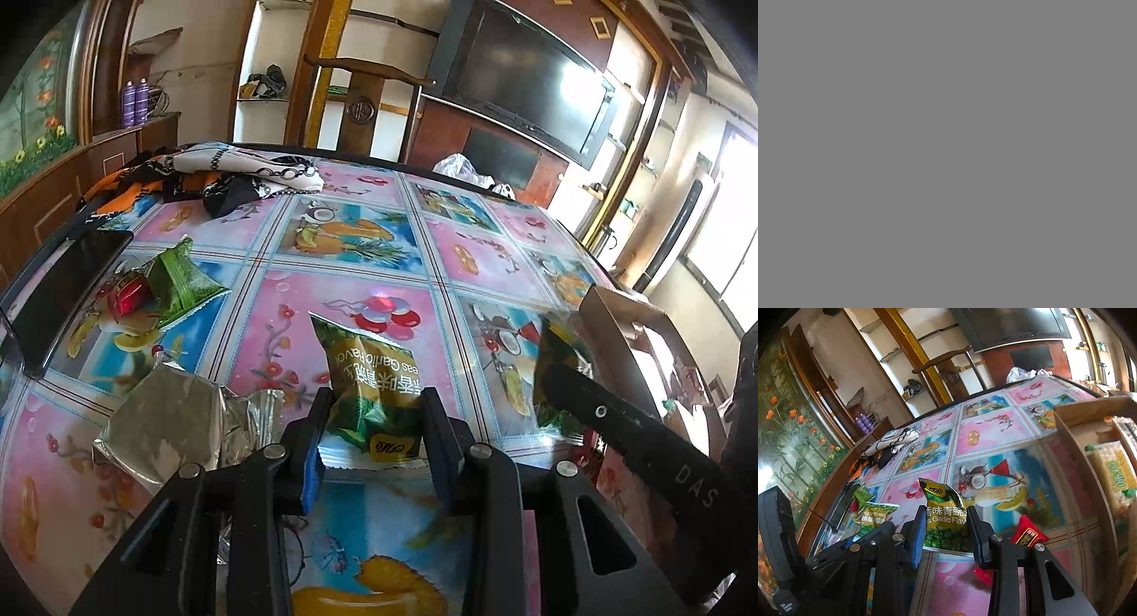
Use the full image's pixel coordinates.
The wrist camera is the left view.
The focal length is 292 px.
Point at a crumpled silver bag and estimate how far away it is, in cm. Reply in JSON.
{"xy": [160, 426], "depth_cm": 8.6}
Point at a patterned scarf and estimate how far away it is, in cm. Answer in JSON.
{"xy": [227, 175], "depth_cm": 26.0}
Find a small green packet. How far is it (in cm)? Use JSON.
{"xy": [185, 280], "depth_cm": 14.5}
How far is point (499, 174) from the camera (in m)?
1.484
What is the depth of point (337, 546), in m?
0.094
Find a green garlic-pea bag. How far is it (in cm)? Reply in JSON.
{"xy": [364, 365], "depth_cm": 10.5}
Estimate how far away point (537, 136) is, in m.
1.222
